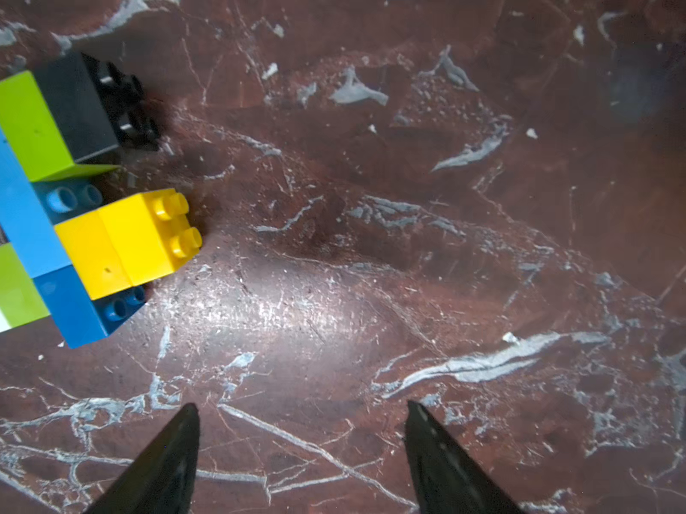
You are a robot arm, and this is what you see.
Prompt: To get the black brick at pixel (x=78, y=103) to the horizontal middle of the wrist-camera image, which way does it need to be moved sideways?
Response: right

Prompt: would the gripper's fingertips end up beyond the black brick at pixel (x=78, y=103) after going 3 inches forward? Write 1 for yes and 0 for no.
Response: 1

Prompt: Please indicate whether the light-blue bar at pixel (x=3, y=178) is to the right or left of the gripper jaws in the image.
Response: left

